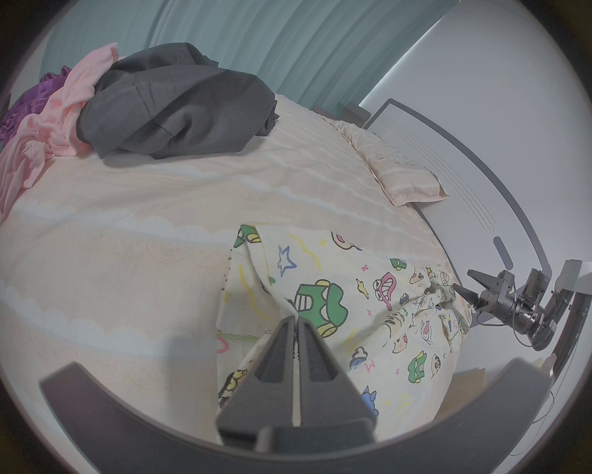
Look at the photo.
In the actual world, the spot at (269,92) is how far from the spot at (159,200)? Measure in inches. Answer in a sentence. The 3D distance between the spot at (269,92) and the spot at (159,200) comes to 7.6 in.
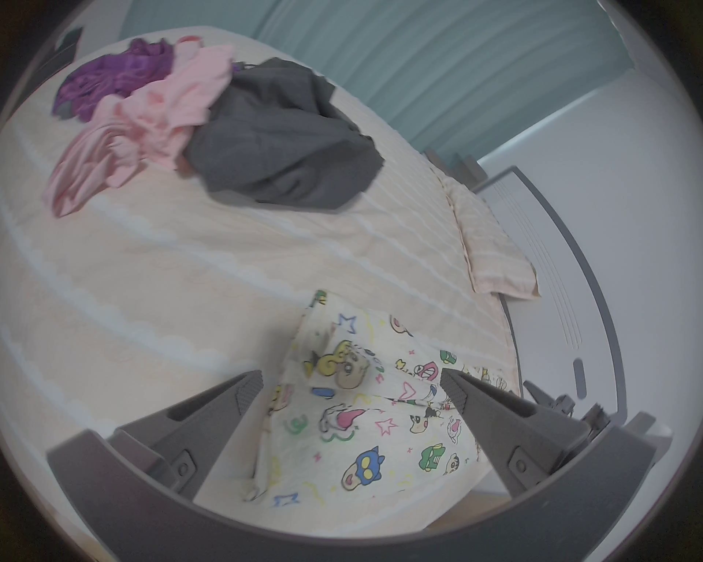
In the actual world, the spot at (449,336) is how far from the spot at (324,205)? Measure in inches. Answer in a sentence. The 3D distance between the spot at (449,336) and the spot at (324,205) comes to 12.5 in.
